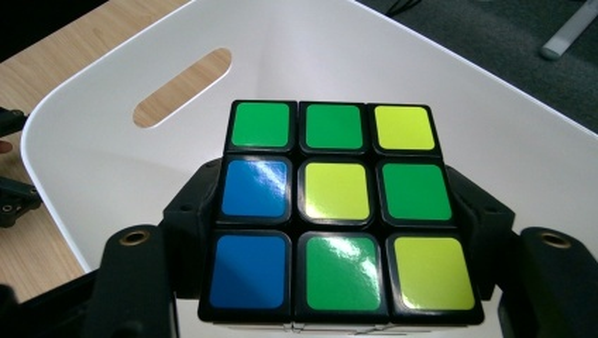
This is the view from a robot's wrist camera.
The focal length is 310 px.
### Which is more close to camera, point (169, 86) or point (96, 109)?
Point (96, 109).

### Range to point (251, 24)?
Roughly 0.218m from the viewpoint.

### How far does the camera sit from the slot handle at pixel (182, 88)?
Close to 0.345m.

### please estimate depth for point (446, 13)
It's roughly 1.297m from the lens.

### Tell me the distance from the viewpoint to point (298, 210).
The depth is 0.078m.

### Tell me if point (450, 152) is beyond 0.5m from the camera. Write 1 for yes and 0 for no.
0

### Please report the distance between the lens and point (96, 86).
0.169m from the camera.

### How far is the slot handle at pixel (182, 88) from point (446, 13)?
They're about 1.350m apart.

